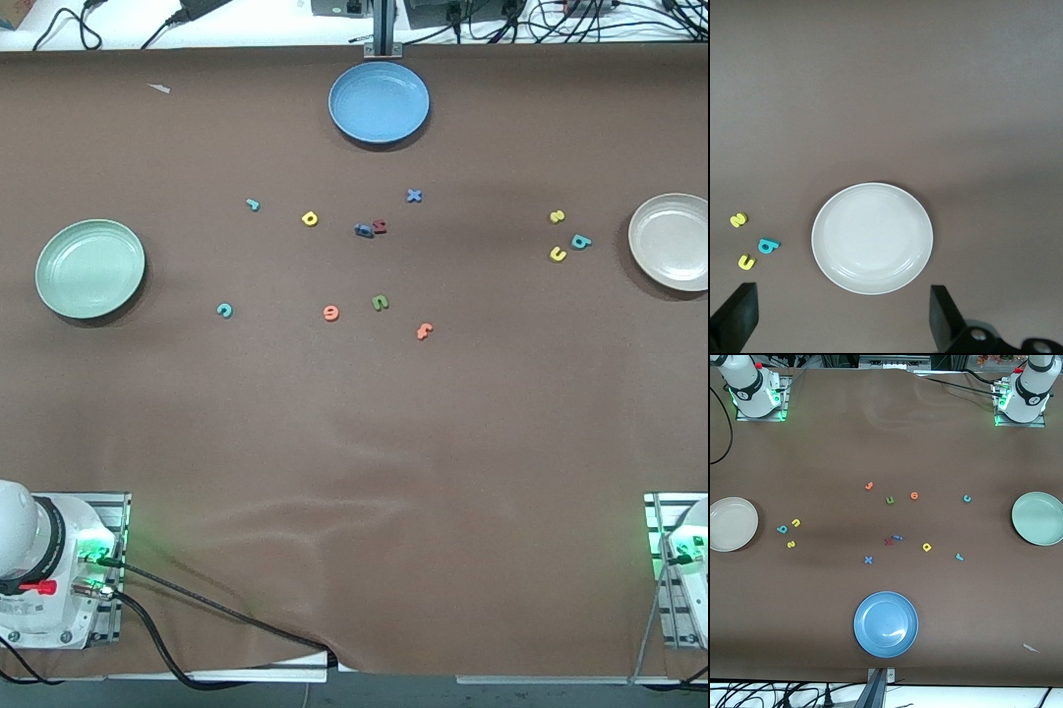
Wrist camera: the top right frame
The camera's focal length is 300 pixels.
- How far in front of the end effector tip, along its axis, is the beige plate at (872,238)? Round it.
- 33 cm.
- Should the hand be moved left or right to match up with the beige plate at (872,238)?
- Right.
